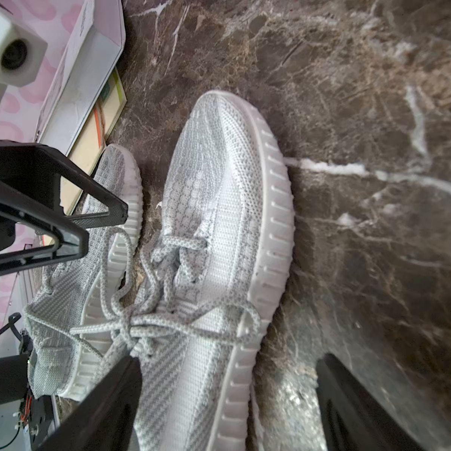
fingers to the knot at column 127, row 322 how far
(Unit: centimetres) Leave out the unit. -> 6.3
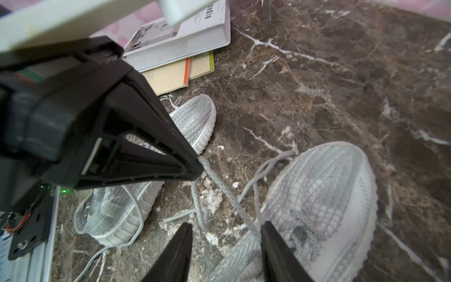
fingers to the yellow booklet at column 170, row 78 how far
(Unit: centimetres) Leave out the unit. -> 34.3
